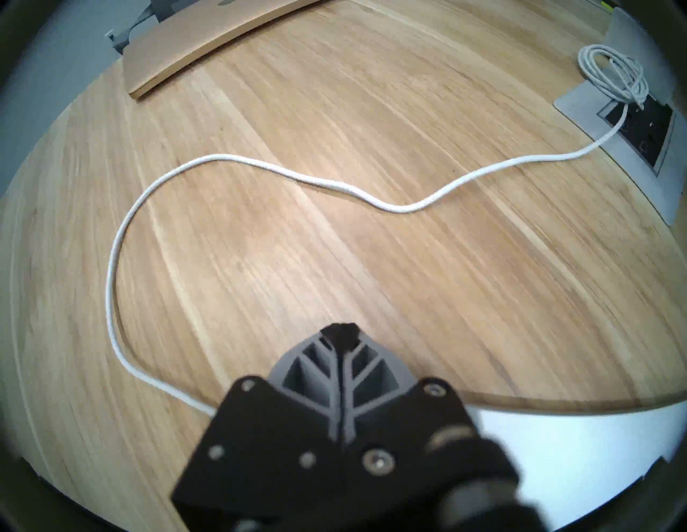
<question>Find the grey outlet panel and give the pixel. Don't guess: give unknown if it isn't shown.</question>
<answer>[580, 111]</answer>
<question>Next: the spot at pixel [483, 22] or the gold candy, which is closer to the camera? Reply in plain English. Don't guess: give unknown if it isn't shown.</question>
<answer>unknown</answer>
